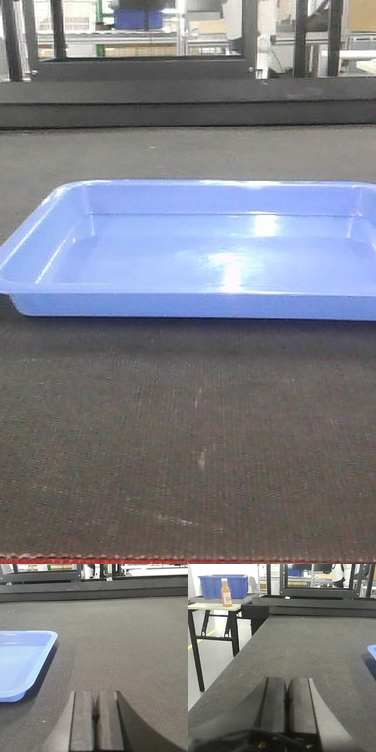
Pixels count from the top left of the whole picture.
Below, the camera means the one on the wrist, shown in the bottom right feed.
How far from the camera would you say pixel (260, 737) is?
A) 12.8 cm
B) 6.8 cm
B)
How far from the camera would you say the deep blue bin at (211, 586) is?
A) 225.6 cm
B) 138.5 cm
B)
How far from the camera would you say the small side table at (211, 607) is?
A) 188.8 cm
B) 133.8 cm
B)
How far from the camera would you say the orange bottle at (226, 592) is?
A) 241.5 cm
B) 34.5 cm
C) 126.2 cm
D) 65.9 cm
C)
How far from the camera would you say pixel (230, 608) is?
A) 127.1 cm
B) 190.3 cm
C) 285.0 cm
A)
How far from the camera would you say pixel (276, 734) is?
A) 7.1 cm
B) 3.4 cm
A)
